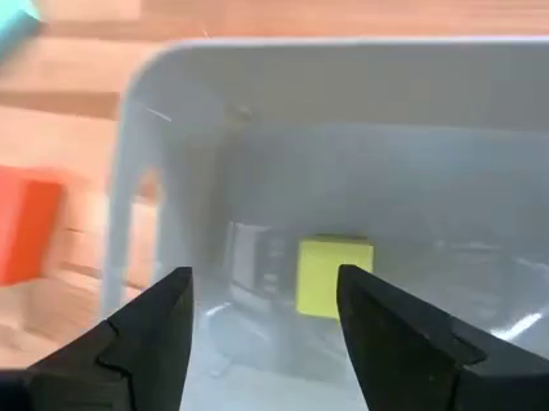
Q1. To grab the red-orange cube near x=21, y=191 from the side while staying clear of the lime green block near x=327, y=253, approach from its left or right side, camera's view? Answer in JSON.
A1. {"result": "left"}

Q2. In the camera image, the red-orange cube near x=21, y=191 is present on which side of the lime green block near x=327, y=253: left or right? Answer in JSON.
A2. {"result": "left"}

